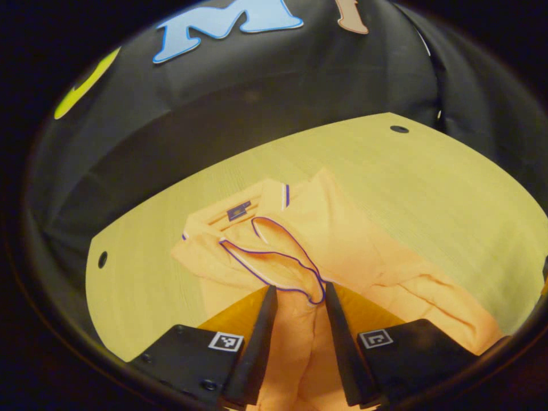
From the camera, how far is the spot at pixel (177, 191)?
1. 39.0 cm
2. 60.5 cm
1.
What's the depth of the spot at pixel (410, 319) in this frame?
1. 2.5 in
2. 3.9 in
2.
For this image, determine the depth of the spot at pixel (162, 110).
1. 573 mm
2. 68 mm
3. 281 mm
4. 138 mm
3.
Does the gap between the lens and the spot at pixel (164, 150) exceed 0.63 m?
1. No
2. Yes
1.
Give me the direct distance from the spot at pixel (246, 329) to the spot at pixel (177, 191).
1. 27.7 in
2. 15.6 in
2.
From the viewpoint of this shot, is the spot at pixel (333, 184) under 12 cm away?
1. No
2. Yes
1.
